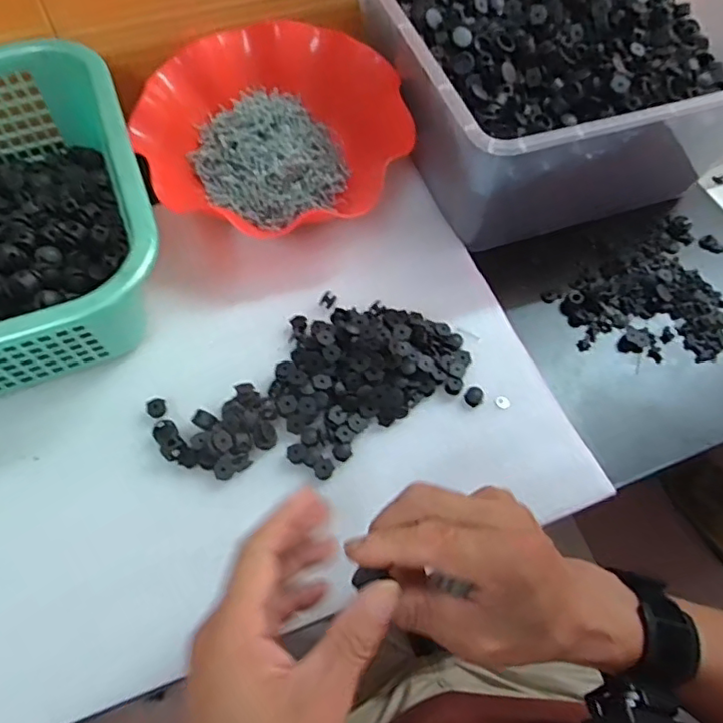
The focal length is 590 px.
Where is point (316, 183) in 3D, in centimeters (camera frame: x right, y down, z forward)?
(-3.9, -15.6, 51.2)

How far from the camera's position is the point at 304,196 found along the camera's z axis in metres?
0.505

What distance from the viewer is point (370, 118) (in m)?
0.518

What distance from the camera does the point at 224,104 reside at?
0.545m

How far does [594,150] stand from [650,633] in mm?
328

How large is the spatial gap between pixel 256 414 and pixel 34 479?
156 millimetres

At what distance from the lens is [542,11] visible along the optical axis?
46.9 cm

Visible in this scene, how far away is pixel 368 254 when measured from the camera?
504 mm

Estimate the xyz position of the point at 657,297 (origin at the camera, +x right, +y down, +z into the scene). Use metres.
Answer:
(0.252, -0.054, 0.498)

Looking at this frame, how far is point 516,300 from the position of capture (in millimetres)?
495

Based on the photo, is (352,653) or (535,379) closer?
(352,653)

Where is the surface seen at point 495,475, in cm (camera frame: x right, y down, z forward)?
(9.6, 8.2, 42.0)

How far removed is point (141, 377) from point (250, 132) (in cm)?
23.6

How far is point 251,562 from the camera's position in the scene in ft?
0.868

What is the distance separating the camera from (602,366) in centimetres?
47.7

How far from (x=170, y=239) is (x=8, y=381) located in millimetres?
175

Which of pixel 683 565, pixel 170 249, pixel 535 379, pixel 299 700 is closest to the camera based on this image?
pixel 299 700

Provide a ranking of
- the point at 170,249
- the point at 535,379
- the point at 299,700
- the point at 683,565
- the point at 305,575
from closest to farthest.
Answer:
the point at 299,700, the point at 305,575, the point at 535,379, the point at 170,249, the point at 683,565

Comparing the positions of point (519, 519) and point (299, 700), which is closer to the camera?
point (299, 700)

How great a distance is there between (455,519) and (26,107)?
0.505 meters

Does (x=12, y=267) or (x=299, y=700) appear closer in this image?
(x=299, y=700)

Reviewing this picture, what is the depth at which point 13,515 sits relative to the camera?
38.6 cm

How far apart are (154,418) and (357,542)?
20.8cm
